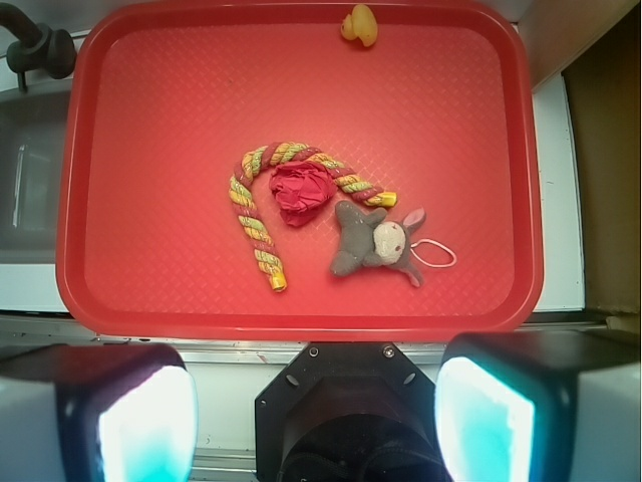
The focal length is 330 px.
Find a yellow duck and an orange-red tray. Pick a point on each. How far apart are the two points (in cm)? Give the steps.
Yellow duck: pixel (360, 25), depth ≈ 28.6 cm
Orange-red tray: pixel (151, 121), depth ≈ 29.8 cm
Difference across the image ≈ 20.8 cm
Depth difference = 29.8 − 28.6 = 1.2 cm
Distance = √(difference across the image² + depth difference²) = √(20.8² + 1.2²) = 20.8 cm
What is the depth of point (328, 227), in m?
0.289
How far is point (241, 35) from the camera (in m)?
0.302
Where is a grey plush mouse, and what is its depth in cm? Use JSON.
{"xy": [372, 241], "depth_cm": 26.3}
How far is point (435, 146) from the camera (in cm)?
29.4
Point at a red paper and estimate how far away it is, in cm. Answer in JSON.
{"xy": [302, 193], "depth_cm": 25.9}
